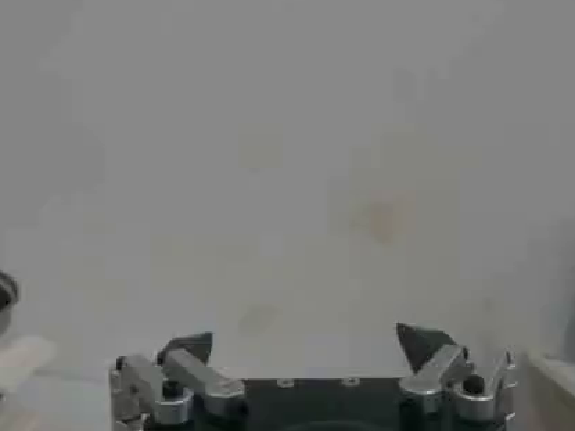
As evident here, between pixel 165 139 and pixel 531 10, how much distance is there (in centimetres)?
60.8

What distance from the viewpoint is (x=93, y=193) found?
0.69 metres

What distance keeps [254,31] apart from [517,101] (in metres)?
0.43

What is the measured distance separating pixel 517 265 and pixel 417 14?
0.43 m

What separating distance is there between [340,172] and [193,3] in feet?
1.10

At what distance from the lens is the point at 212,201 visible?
700 mm

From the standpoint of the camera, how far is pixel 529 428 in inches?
30.27

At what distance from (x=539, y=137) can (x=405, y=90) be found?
23.6 centimetres

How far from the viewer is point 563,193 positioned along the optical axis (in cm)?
74.1

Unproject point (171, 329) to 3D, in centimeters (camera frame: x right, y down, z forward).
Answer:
(-18.4, 17.9, 70.7)

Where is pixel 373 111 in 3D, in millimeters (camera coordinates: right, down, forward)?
(133, -161, 708)

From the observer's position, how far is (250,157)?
70.0 cm

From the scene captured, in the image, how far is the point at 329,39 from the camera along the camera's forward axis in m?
0.69

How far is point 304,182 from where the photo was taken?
2.324 ft

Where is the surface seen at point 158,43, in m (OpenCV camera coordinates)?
(-0.193, -0.256, 0.678)

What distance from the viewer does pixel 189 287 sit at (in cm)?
70.6

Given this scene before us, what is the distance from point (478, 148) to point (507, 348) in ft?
1.11

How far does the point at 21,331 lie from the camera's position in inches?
27.01
